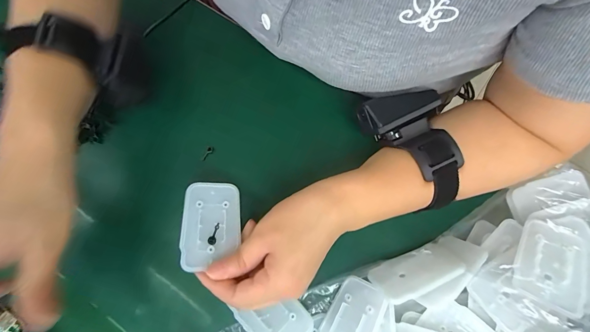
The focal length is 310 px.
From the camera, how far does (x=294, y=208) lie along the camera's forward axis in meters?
0.226

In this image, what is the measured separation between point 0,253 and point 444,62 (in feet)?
1.003

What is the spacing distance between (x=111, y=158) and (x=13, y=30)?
123 mm

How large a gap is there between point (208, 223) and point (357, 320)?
0.457 ft

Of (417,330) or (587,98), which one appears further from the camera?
(417,330)

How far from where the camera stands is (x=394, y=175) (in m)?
0.232

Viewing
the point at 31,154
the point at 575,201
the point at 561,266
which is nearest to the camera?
the point at 31,154

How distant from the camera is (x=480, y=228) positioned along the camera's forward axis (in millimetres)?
275

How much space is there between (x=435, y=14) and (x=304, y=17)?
0.083 m

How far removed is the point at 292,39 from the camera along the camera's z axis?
0.234 m

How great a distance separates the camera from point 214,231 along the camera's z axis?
25.3 centimetres

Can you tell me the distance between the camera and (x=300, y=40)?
0.231 m

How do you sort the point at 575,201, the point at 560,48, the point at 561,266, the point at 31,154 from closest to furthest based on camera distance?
the point at 560,48 < the point at 31,154 < the point at 561,266 < the point at 575,201

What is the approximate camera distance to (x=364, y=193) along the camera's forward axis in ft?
0.739

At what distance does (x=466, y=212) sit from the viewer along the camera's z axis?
0.902 ft

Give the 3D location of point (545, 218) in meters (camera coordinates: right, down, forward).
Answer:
(0.207, 0.043, 0.259)

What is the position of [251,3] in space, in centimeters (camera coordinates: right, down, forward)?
(-3.2, -12.0, 23.2)

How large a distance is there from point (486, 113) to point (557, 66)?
0.074 meters

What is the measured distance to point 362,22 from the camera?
0.196m

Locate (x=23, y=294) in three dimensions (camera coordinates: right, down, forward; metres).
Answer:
(-0.167, 0.080, 0.194)

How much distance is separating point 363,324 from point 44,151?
0.846 ft

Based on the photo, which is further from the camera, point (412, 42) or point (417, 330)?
point (417, 330)
